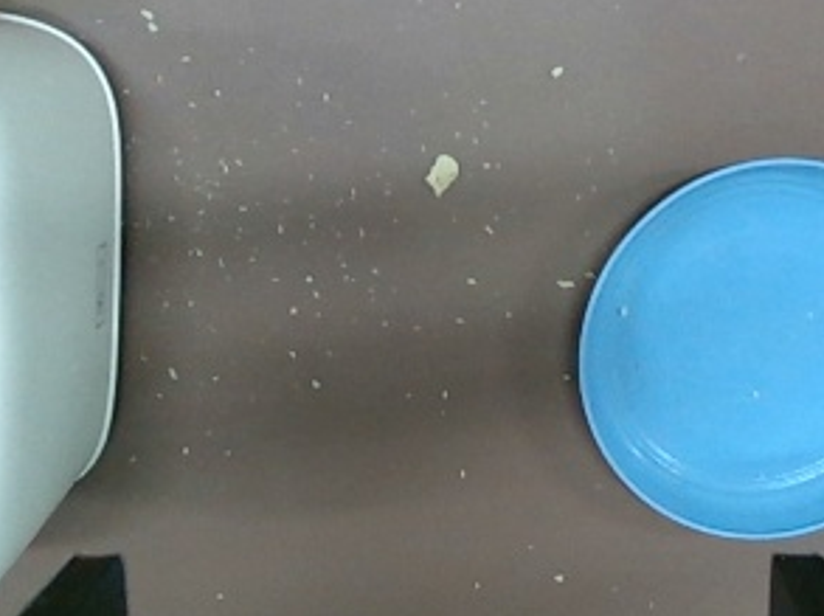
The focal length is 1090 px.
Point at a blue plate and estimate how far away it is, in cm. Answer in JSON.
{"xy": [771, 336], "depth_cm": 56.3}
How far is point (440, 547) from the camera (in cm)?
56.8
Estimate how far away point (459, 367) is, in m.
0.554
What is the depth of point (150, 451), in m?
0.544
